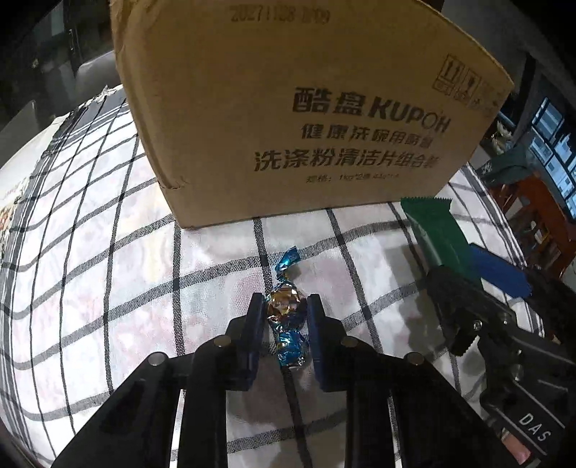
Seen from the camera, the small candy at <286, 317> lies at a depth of 110 millimetres.
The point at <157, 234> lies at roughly 142 millimetres from the camera.
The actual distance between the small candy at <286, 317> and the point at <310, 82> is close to 110 millimetres.
